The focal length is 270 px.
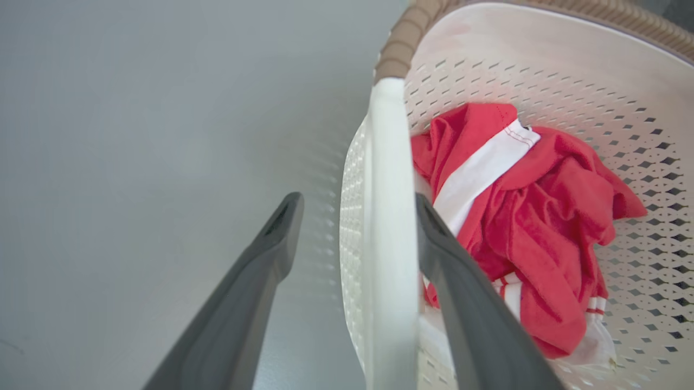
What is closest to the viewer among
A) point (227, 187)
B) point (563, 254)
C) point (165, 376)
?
point (165, 376)

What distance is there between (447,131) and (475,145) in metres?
0.020

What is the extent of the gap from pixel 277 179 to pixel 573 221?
213 millimetres

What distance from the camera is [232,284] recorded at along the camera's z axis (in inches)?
2.74

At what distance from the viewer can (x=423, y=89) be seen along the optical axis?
0.158 meters

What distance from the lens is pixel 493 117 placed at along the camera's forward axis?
6.73 inches

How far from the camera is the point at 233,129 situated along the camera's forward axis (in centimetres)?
22.5

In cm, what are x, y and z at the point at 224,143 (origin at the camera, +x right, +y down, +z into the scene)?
(-10.2, -3.6, 22.2)

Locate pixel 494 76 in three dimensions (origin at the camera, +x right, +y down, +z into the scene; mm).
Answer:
(89, -67, 158)

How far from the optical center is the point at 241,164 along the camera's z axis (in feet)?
0.731

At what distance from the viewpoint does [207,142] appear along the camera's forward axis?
21.9 cm

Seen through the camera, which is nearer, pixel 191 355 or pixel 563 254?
pixel 191 355

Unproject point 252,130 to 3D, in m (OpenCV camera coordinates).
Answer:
(-0.080, -0.049, 0.226)

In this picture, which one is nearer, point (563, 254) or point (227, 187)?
point (563, 254)

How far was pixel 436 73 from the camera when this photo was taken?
150 millimetres

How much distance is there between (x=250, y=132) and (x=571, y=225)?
245 millimetres

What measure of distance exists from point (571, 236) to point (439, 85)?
13.0cm

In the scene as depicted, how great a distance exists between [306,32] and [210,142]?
0.131 m

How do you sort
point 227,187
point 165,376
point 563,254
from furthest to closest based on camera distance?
1. point 227,187
2. point 563,254
3. point 165,376

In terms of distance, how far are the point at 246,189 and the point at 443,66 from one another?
0.171 metres

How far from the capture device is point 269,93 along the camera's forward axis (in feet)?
0.758

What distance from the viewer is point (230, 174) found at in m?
0.221
